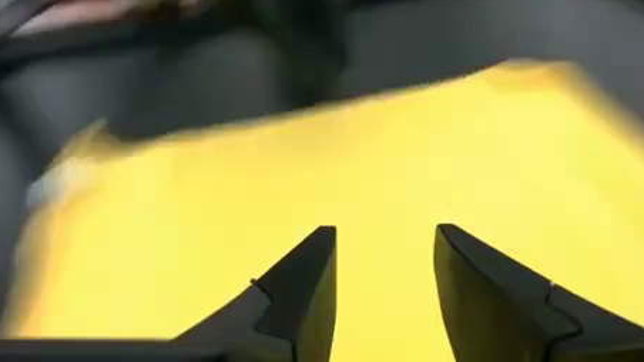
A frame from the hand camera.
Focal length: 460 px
Query: depth check: the surface at x=563, y=304 beyond the surface at x=30, y=284? Return a boolean.
Result: false
Query: Check: the surface at x=79, y=255 nearer than 150 millimetres to camera? Return a boolean.
Result: false
Query: What's nearer the camera in this picture, the surface at x=298, y=44 or the surface at x=328, y=325?
Result: surface at x=328, y=325
Query: What depth would a depth sensor at the camera report for the surface at x=147, y=255 in mm? Just the number.
Result: 277
Query: How far is the surface at x=587, y=241 from me, looking through this camera in mm? Just the number.
Result: 244
